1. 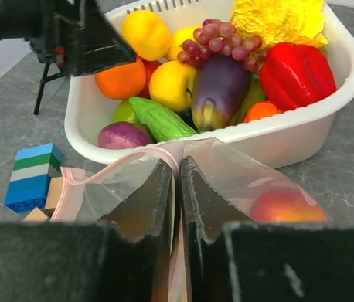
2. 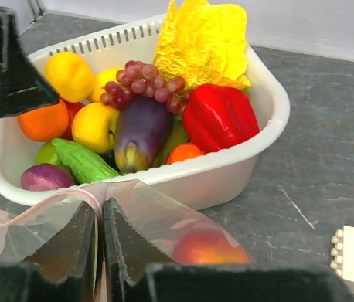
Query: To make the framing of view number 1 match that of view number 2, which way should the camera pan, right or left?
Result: right
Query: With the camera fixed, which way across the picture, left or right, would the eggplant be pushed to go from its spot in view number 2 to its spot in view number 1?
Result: right
